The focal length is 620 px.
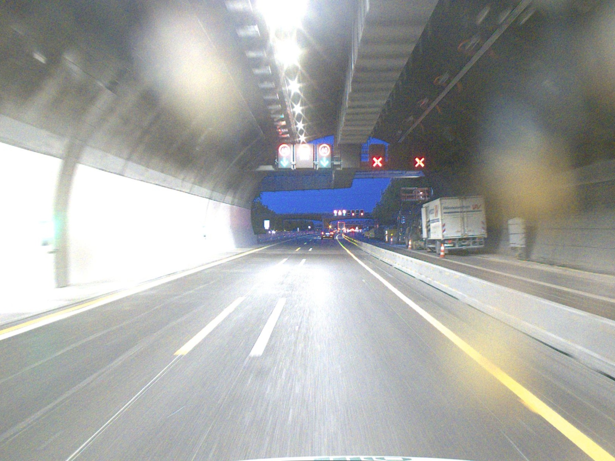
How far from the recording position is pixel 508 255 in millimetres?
33294

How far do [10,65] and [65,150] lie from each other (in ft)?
13.3

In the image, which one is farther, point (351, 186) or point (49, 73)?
point (351, 186)

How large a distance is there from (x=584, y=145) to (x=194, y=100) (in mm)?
13925

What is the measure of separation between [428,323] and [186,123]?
577 inches

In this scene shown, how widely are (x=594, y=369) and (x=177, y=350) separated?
4.90m

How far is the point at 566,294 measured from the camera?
14.7 meters

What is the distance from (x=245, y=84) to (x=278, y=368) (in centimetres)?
1833

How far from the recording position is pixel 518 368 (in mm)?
6814

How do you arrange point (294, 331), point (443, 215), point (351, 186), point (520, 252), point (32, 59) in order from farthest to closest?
point (351, 186) → point (443, 215) → point (520, 252) → point (32, 59) → point (294, 331)

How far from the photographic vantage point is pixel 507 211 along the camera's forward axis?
34.5 m

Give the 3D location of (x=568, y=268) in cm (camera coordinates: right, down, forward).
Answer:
(978, 137, 2292)

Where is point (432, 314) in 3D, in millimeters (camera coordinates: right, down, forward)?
(2283, 1457, 11293)

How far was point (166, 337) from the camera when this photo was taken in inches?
346

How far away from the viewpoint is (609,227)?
22296 millimetres

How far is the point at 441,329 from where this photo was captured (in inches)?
378

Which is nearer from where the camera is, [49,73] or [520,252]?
[49,73]

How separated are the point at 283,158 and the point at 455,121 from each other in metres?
12.1

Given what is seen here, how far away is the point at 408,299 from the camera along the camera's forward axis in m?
13.6

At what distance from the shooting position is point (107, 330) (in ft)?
30.8

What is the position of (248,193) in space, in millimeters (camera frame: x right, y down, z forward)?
(-4549, -2743, 48169)

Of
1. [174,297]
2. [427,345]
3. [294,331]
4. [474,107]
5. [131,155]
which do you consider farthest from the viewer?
[474,107]

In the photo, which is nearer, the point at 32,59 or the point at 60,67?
the point at 32,59
